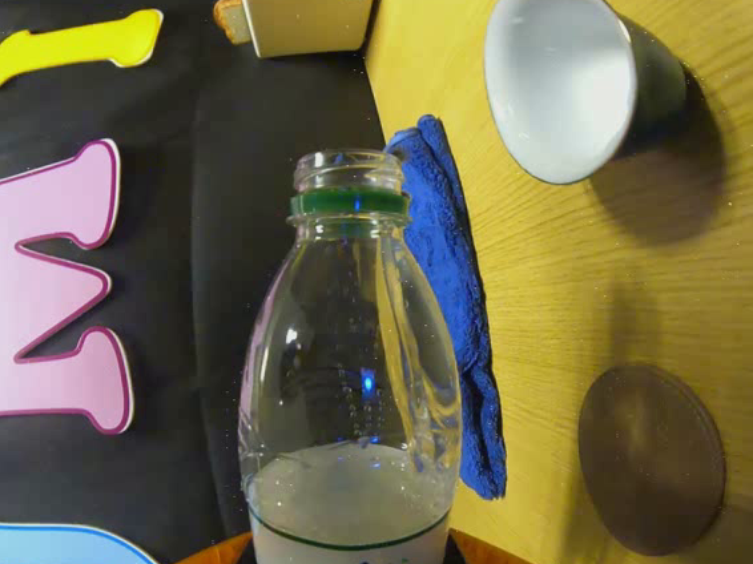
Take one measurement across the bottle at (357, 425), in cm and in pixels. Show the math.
Actual size ≈ 5.8 cm
Edges: (238, 425), (460, 425)
Size in pixels = 460 - 238 = 222 px
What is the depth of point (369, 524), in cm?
9.7
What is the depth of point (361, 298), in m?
0.096
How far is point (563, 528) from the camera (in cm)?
19.2
